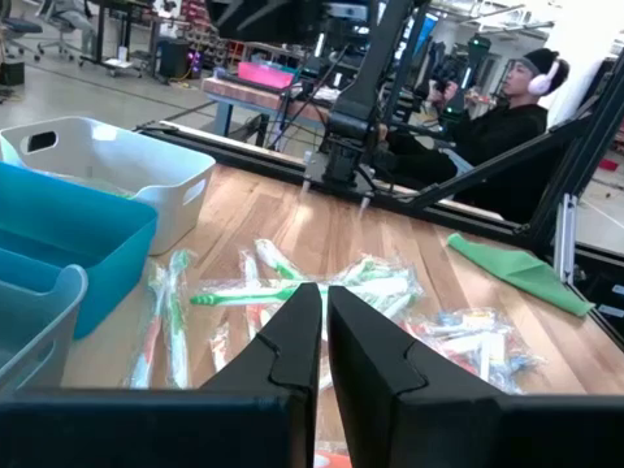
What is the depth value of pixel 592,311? 61.0 centimeters
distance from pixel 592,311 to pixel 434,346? 37.0 centimeters
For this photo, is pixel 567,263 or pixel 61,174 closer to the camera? pixel 61,174
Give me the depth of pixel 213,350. 33.3 centimeters
